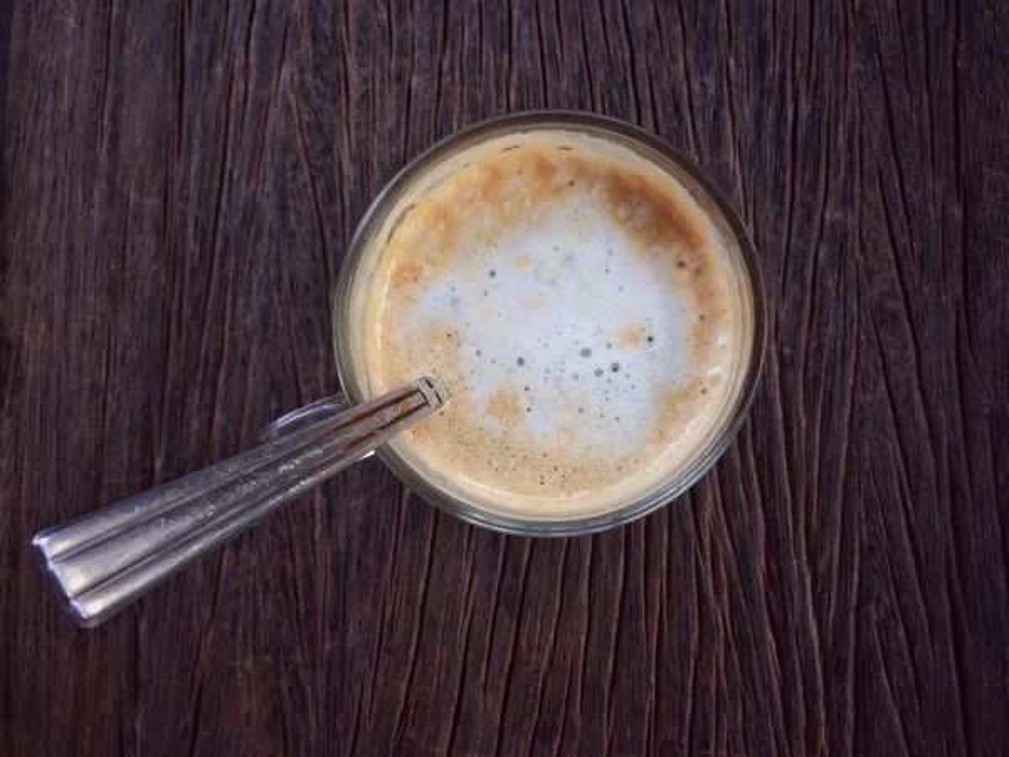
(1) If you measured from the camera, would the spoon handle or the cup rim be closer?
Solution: spoon handle
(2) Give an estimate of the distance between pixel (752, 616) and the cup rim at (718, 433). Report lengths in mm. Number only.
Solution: 45
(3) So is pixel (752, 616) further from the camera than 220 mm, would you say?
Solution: Yes.
